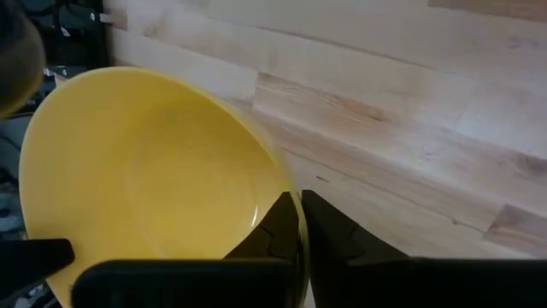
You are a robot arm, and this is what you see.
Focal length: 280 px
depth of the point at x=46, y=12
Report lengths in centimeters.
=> 39.7 centimeters
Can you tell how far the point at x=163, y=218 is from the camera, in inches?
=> 6.2 inches
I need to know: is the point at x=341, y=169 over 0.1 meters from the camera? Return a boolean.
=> true
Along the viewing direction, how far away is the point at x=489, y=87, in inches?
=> 8.3 inches
